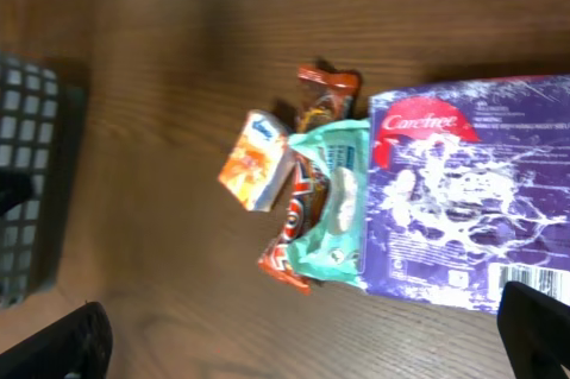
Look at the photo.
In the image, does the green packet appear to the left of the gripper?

No.

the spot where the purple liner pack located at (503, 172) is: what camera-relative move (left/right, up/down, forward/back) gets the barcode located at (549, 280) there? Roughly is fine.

Left 14 millimetres, up 49 millimetres, forward 12 millimetres.

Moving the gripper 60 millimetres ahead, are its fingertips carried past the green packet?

No.

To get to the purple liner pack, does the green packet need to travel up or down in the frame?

Up.

